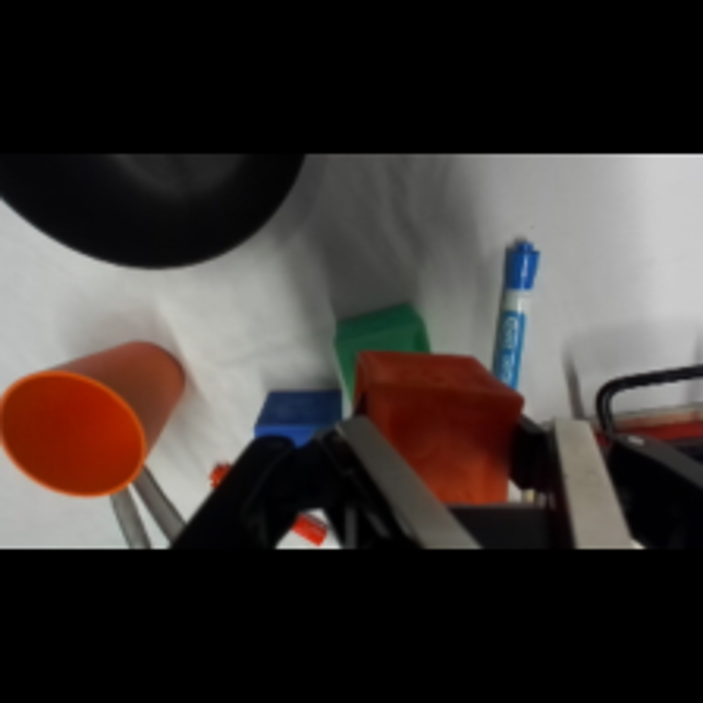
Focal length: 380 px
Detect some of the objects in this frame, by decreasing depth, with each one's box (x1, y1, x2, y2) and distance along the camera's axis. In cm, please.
1. orange cup: [0, 342, 185, 499]; 25.4 cm
2. blue block: [254, 389, 342, 446]; 25.2 cm
3. blue marker: [493, 242, 540, 389]; 24.1 cm
4. black bowl: [0, 154, 304, 270]; 23.2 cm
5. green block: [336, 304, 430, 399]; 22.0 cm

